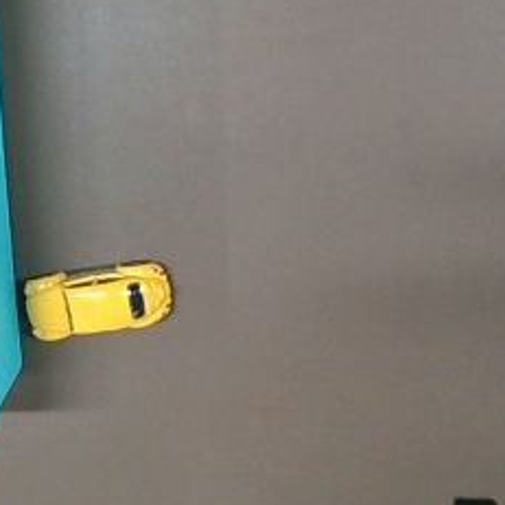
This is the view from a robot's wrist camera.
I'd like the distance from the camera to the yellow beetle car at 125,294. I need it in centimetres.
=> 59.9 cm
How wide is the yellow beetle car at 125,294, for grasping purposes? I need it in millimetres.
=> 45 mm
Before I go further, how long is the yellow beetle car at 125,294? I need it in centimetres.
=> 10.6 cm
